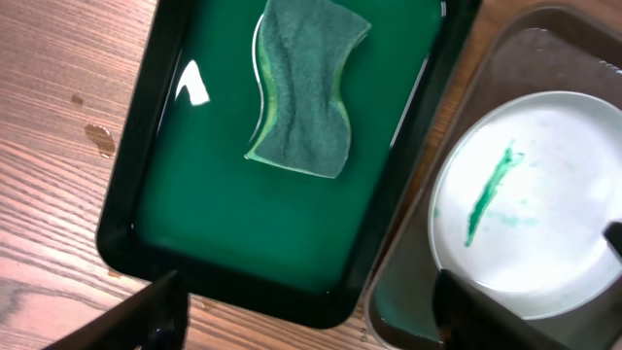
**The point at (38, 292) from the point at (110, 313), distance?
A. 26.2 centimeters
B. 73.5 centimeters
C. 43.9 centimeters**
A

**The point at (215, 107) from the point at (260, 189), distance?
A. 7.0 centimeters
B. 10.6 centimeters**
A

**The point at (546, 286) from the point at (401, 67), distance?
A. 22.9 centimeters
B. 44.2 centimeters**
A

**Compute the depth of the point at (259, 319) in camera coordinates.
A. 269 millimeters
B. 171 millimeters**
A

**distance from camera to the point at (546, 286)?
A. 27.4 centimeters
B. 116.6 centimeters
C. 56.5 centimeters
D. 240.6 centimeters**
A

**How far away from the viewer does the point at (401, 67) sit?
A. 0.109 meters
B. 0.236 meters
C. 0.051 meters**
B

